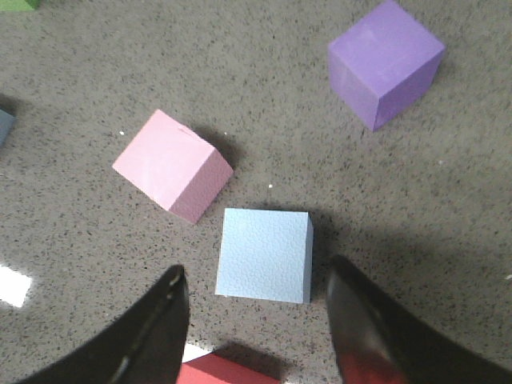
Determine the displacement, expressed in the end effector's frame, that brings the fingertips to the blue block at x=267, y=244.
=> right 0.2in, then down 2.4in, then forward 5.4in
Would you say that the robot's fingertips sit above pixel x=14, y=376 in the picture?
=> yes
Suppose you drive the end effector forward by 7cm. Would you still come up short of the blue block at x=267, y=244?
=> yes
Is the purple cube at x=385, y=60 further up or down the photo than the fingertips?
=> up
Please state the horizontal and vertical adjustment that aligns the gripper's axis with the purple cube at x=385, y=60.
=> right 3.6in, then up 2.1in
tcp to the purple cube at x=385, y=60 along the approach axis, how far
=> 8.1in
